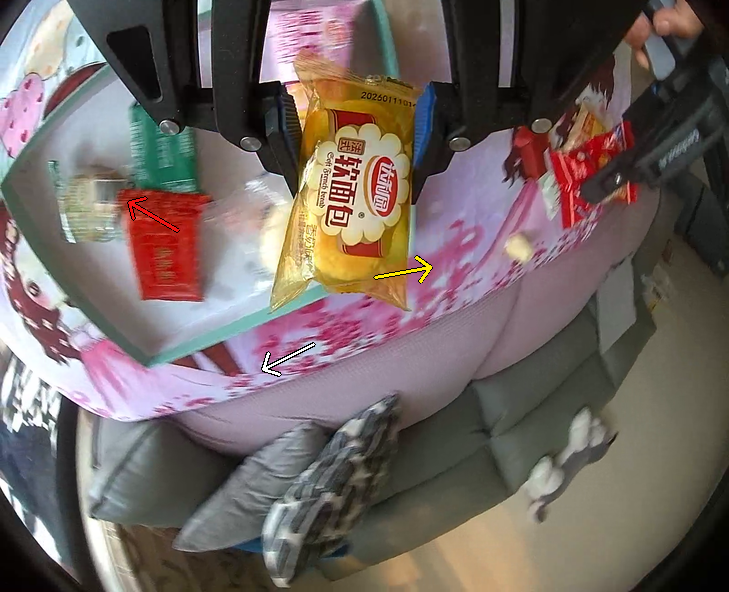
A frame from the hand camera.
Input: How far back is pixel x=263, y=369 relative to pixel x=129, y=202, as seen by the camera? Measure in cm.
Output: 19.5 cm
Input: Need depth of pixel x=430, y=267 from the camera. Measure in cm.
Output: 32.4 cm
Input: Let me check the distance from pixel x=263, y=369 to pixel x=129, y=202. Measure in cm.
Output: 25.5 cm
